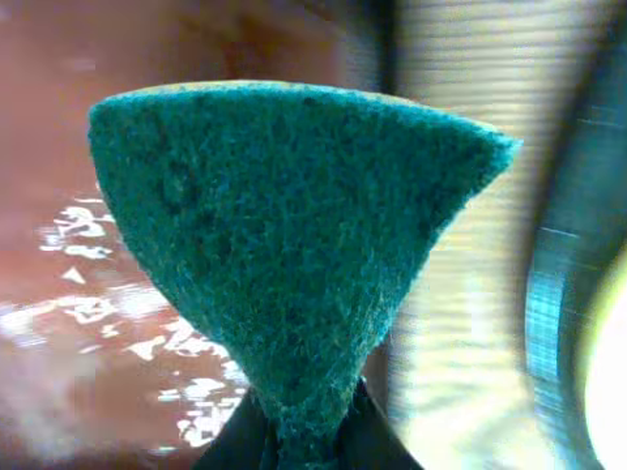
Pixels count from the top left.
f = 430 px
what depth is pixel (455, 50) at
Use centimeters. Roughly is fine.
15 cm.

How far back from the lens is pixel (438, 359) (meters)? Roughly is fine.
0.19 m.

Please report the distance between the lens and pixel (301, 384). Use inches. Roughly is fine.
3 in.

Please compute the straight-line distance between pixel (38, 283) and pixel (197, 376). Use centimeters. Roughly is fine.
7 cm.

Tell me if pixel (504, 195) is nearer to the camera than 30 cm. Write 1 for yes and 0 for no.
1

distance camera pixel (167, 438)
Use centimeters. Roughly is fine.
18 cm.

